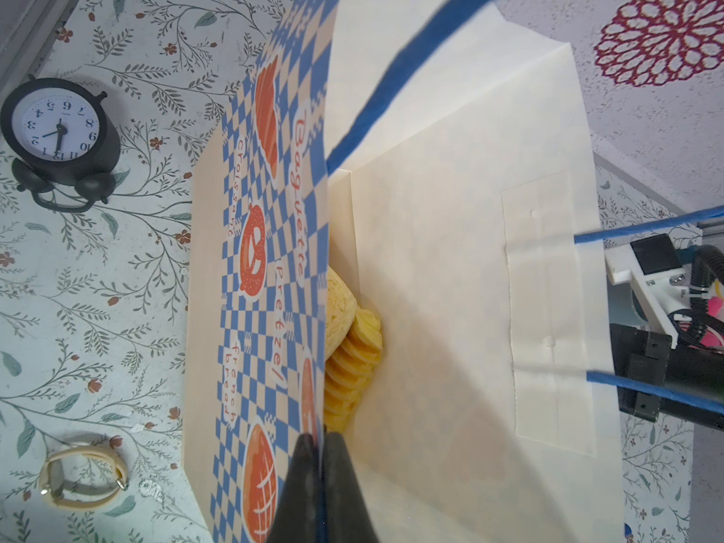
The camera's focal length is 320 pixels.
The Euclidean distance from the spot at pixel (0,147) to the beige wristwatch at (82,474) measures 31.7cm.
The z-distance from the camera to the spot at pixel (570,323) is 20.5cm.
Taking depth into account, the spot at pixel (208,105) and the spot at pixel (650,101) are 66.7cm apart.
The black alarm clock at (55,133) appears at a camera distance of 27.0cm.
